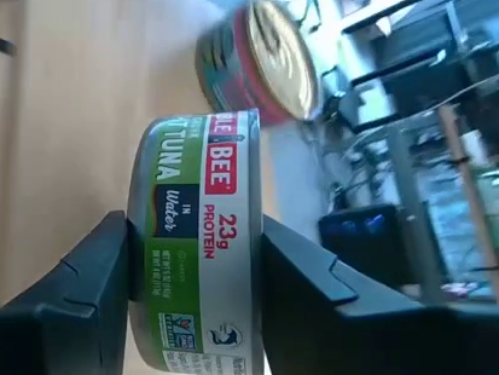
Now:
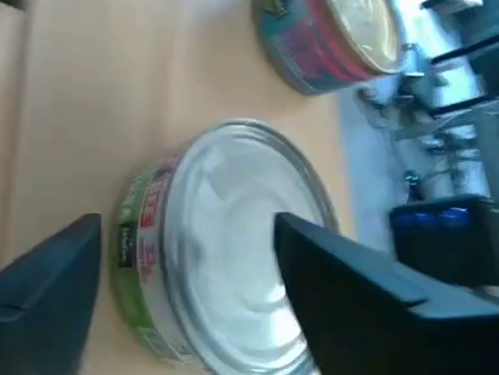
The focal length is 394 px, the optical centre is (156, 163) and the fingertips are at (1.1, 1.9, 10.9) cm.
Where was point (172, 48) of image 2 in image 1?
[133, 93]
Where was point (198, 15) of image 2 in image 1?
[153, 63]
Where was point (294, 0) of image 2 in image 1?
[230, 58]
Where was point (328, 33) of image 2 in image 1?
[255, 86]
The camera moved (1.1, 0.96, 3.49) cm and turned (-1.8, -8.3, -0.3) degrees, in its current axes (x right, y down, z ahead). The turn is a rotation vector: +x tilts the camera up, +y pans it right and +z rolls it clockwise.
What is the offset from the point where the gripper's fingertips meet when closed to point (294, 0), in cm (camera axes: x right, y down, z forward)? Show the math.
Same point in image 1: (230, 58)
Lens distortion: small
Without the rotation = (230, 58) rotated by (1.8, 8.3, 0.3) degrees = (293, 41)
Shift in y = 41 − 0 = 41 px
Pixels from centre = 41 − 163 = -122 px
Depth = (focal length × move down − pixels from centre × move ahead) / shift = (394 × 0.96 − (-122) × 3.49) / 41 = (378.24 − (-425.78)) / 41 = 804.02 / 41 = 19.6 cm
Right of the camera = (x − centre x) × depth / focal length = (294 − 156) × 19.6 / 394 = 6.9 cm
Down from the camera = (y − centre y) × depth / focal length = (0 − 163) × 19.6 / 394 = -8.1 cm
Offset = (right, down, depth) − fingertips = (6.9, -8.1, 19.6) − (1.1, 1.9, 10.9) = (5.8, -10.0, 8.7) cm
Between the fingers? no
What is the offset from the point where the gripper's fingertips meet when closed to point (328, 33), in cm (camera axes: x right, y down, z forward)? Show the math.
Same point in image 1: (255, 86)
Lens distortion: small
Without the rotation = (255, 86) rotated by (1.8, 8.3, 0.3) degrees = (320, 70)
Shift in y = 70 − 33 = 37 px
Pixels from centre = 70 − 163 = -93 px
Depth = (focal length × move down − pixels from centre × move ahead) / shift = (394 × 0.96 − (-93) × 3.49) / 37 = (378.24 − (-324.57)) / 37 = 702.81 / 37 = 19.0 cm
Right of the camera = (x − centre x) × depth / focal length = (328 − 156) × 19.0 / 394 = 8.3 cm
Down from the camera = (y − centre y) × depth / focal length = (33 − 163) × 19.0 / 394 = -6.3 cm
Offset = (right, down, depth) − fingertips = (8.3, -6.3, 19.0) − (1.1, 1.9, 10.9) = (7.2, -8.2, 8.1) cm
Between the fingers? no
